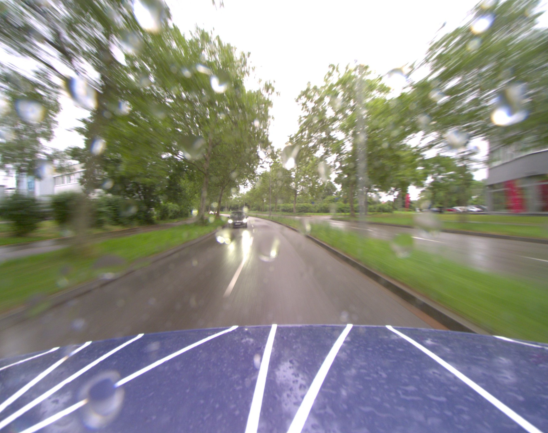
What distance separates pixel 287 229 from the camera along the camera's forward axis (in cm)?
1976

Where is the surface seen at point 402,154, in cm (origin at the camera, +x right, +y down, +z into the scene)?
(1301, -622, 2237)

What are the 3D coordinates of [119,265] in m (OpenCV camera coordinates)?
(-4.48, 1.42, 6.51)

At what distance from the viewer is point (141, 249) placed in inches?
364

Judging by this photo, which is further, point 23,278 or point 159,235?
point 159,235

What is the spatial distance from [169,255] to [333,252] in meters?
6.29

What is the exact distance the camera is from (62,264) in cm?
604

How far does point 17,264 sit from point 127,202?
16.8 meters

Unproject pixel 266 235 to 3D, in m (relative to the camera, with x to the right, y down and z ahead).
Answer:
(-0.54, 1.29, 15.56)

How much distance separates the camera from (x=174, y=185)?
82.3ft

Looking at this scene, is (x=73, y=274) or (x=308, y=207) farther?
(x=308, y=207)

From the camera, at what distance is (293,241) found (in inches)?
476

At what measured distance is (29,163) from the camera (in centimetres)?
2260

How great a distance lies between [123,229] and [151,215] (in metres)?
6.89

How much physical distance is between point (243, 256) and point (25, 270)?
6.02 m

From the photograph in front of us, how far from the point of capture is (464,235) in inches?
455

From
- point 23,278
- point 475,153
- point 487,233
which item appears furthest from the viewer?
point 475,153

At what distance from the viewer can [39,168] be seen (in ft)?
82.7

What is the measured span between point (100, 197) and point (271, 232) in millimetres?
32661

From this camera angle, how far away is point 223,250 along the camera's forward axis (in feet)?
32.6

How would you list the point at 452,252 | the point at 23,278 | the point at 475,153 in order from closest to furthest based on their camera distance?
the point at 23,278 → the point at 452,252 → the point at 475,153

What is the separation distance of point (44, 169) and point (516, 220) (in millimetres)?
42922

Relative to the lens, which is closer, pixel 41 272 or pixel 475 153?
pixel 41 272
